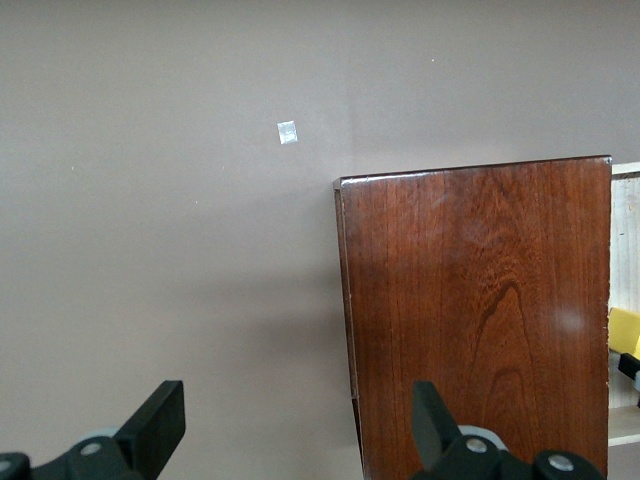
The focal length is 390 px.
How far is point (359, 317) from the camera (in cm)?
37.4
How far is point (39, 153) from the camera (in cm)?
54.9
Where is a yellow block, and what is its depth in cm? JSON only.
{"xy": [623, 320], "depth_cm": 46.2}
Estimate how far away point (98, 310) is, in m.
0.58
